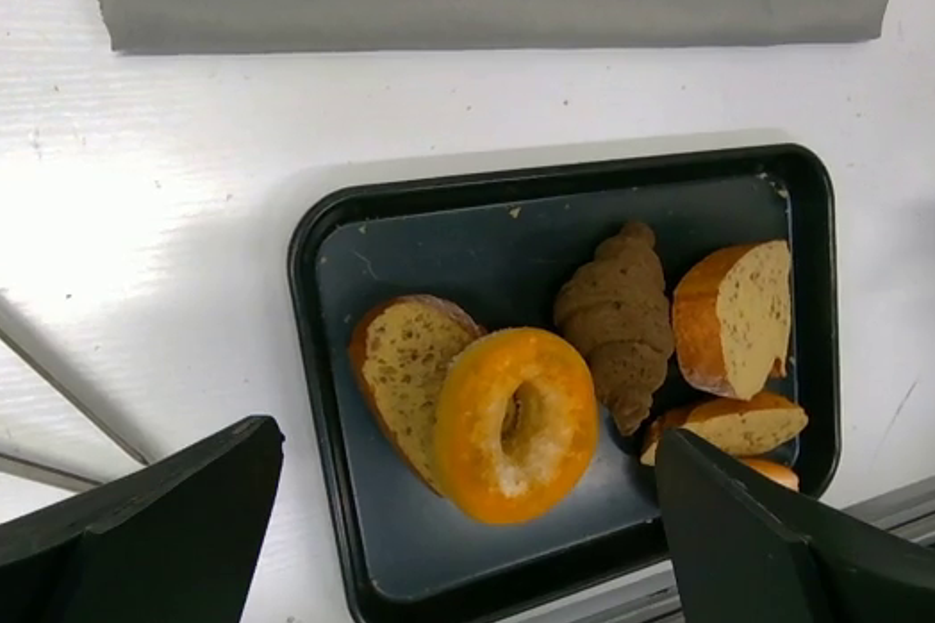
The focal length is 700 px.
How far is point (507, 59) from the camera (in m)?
0.369
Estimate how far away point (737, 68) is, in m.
0.429
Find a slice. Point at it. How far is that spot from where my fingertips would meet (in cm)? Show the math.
Where the fingertips would meet: at (463, 436), depth ≈ 14.9 cm
Slice: at (732, 299), depth ≈ 38.0 cm
Ahead = object depth - fingertip depth = 38.0 - 14.9 = 23.1 cm
Right of the fingertips ≈ 13.6 cm
Down from the fingertips ≈ -4.9 cm
Total distance = √(ahead² + right² + down²) = √(23.1² + 13.6² + (-4.9)²) = 27.3 cm
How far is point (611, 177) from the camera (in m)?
0.391
